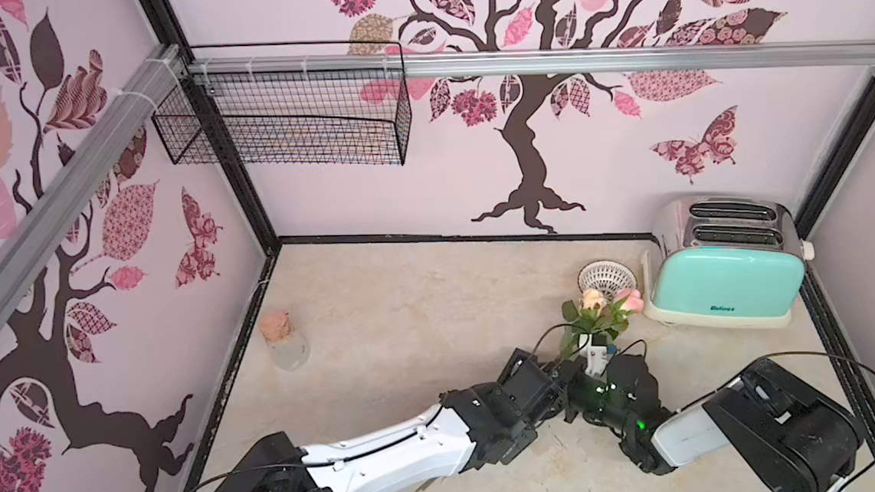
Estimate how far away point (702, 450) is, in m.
0.664
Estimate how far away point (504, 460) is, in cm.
77.6
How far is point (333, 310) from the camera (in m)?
1.120
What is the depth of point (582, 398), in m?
0.834
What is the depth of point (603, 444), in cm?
92.9
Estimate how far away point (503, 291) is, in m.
1.154
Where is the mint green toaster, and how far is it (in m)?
(722, 273), 0.998 m
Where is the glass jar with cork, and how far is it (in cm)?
(289, 349), 99.1 cm
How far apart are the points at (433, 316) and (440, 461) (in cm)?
55.7
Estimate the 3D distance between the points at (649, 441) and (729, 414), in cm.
20.5
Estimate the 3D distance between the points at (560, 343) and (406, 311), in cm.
35.2
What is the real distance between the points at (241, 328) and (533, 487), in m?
0.685
